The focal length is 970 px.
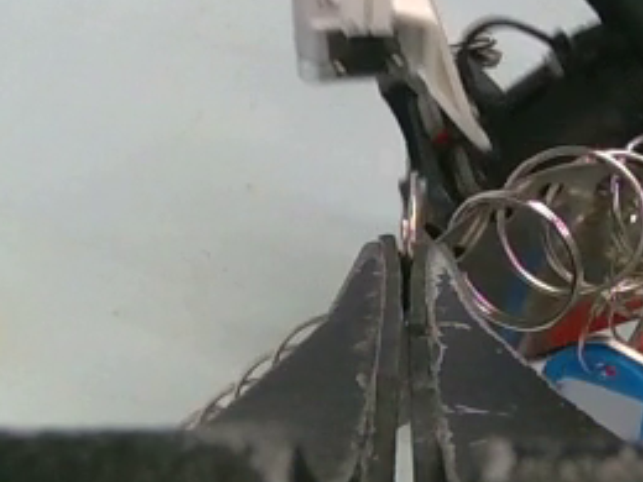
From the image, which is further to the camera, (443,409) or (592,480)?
(443,409)

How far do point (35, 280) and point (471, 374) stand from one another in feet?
1.623

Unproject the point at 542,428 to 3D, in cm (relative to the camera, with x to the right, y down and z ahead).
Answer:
(1.9, 1.6, 8.2)

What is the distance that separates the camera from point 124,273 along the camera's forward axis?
55.2cm

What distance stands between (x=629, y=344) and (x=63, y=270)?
0.437 meters

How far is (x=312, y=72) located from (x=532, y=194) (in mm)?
176

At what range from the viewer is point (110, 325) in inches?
20.78

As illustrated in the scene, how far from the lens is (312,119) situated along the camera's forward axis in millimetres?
623

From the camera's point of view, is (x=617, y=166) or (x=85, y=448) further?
(x=617, y=166)

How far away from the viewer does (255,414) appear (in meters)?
0.087

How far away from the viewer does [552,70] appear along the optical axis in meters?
0.339

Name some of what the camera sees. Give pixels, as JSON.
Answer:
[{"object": "keyring", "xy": [570, 231]}]

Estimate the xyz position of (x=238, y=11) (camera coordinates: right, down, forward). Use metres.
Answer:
(-0.063, -0.176, 0.734)

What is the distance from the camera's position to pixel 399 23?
12.44 inches

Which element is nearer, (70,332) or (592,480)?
(592,480)

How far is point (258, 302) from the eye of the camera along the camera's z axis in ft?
1.712

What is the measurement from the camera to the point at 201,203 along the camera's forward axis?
1.912ft

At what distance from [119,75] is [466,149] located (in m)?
0.416
